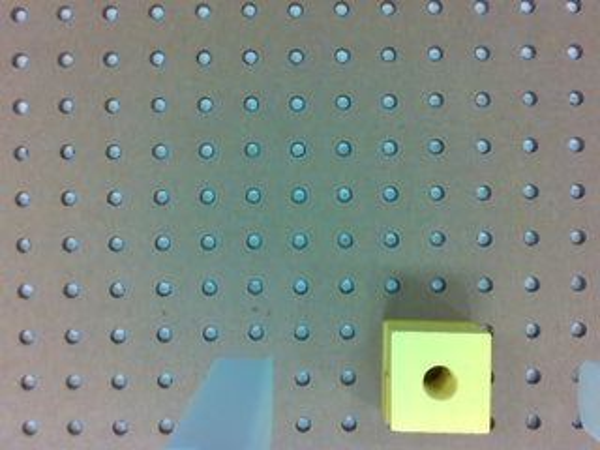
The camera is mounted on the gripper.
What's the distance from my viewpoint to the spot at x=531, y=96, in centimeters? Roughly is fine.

38 cm

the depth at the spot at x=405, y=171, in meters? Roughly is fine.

0.38 m

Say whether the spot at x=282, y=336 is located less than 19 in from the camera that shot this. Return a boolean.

true

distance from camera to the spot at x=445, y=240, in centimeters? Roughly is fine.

38 cm

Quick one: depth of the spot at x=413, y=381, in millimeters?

343 mm

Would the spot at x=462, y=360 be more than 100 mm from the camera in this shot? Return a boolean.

true

